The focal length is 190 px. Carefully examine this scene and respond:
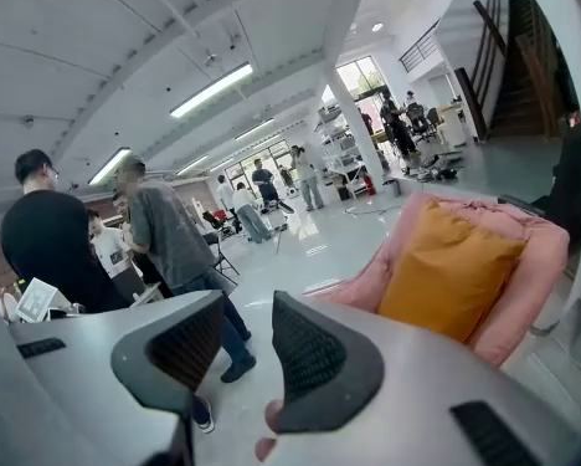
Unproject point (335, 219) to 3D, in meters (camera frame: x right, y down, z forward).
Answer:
(0.837, -0.239, 3.495)

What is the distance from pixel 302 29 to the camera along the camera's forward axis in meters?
1.73

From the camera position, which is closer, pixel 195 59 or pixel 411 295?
pixel 411 295

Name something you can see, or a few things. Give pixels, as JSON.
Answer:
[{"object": "cushion", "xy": [452, 271]}]

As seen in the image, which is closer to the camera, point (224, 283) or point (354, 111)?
point (224, 283)

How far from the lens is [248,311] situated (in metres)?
2.00

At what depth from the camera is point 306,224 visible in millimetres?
3907

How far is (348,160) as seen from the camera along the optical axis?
159.51 inches

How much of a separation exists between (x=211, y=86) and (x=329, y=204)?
3.53 m

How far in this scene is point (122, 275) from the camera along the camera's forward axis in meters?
1.10

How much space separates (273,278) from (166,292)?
133.5 cm

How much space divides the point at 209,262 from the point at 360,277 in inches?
35.60

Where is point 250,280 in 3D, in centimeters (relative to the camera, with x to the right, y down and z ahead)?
(-55.8, 68.5, 264.6)

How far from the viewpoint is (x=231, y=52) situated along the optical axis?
65.78 inches

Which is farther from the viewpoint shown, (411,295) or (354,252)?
(354,252)

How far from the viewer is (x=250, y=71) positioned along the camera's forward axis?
67.77 inches

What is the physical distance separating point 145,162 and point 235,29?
3.37 m

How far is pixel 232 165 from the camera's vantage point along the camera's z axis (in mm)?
4574
